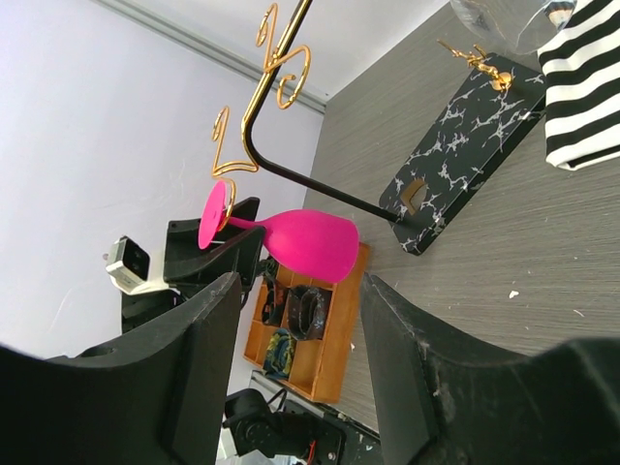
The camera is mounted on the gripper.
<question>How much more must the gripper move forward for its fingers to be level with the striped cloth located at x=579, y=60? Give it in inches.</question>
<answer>Approx. 12.1 in.</answer>
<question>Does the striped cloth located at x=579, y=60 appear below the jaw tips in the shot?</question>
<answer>No.</answer>
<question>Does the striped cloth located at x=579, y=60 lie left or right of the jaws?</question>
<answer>Right.</answer>
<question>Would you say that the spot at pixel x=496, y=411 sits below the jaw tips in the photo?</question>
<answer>Yes.</answer>
